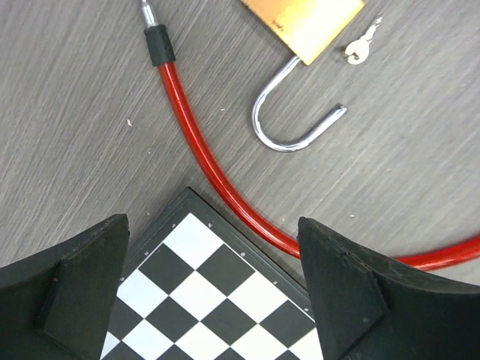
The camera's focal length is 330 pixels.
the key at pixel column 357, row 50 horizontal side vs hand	Right.
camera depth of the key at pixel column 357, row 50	8.7 inches.
